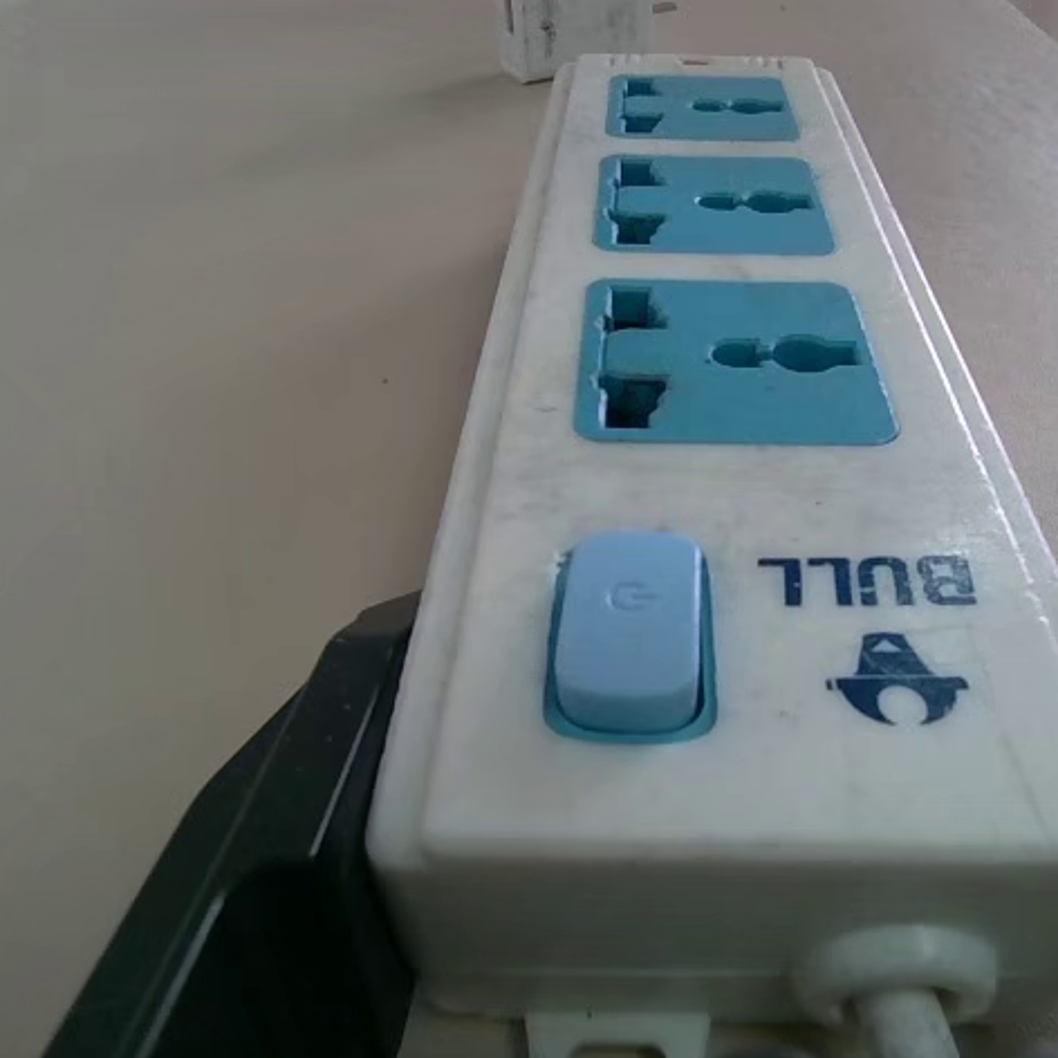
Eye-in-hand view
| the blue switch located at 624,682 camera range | 6.4cm |
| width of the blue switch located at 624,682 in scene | 1.1cm |
